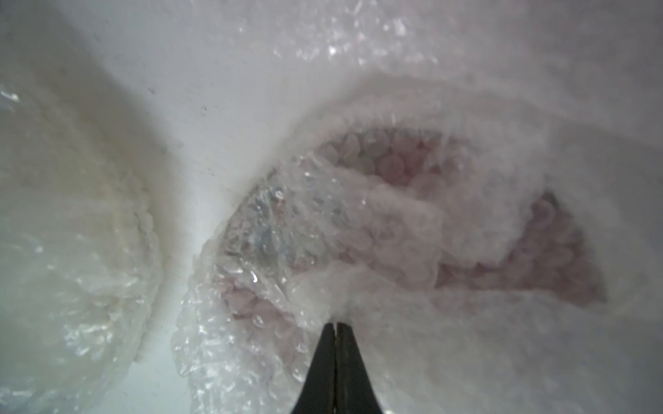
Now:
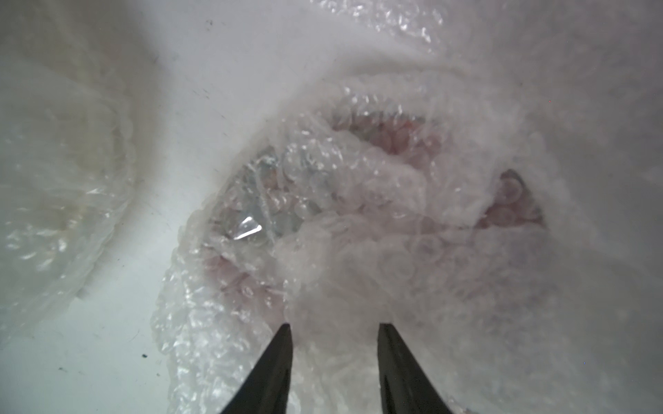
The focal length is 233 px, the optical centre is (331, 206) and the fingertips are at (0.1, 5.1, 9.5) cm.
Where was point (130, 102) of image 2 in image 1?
[147, 197]
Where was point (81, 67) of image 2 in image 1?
[103, 180]
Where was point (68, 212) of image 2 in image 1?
[110, 306]
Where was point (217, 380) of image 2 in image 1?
out of view
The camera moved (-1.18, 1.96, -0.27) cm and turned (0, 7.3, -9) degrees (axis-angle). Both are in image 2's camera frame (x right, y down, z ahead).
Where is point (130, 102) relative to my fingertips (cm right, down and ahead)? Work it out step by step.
Same point in image 1: (147, 197)
Lens distortion: small, but non-square pixels can throw off triangulation
Estimated depth ≈ 10.5 cm
Right of the camera ≈ -9.1 cm
Down from the camera ≈ -4.4 cm
Offset = (right, down, depth) - fingertips = (-9.1, -4.4, 10.5) - (0.1, 5.1, 9.5) = (-9.2, -9.5, 1.0) cm
Would closing now pinch that exact spot? no
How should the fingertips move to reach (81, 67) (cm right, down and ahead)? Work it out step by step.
Same point in image 1: (103, 180)
Lens distortion: small, but non-square pixels can throw off triangulation
Estimated depth ≈ 8.5 cm
Right of the camera ≈ -9.1 cm
Down from the camera ≈ -4.7 cm
Offset = (right, down, depth) - fingertips = (-9.1, -4.7, 8.5) - (0.1, 5.1, 9.5) = (-9.2, -9.8, -1.0) cm
Would closing now pinch that exact spot? no
